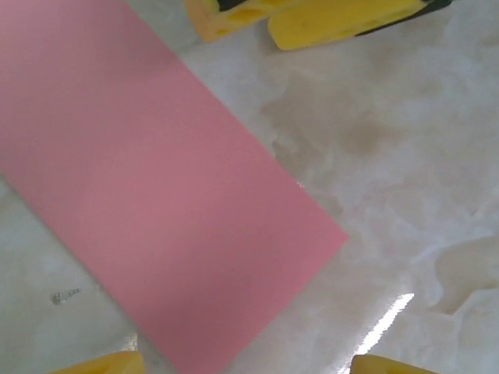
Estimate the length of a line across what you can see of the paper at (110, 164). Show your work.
True size ~ 9.3 cm
Endpoints: (47, 224), (199, 82)
Size in the image = sqrt((199 - 47)**2 + (224 - 82)**2) = 208 px
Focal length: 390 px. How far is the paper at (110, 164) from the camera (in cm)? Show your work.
Distance from the camera = focal length * true size / size in the image = 390 * 9.3 / 208 = 17.4 cm
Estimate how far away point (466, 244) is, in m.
0.185
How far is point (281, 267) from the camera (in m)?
0.175
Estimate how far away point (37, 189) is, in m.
0.168
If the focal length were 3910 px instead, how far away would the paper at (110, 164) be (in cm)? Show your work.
Distance from the camera = focal length * true size / size in the image = 3910 * 9.3 / 208 = 174.8 cm
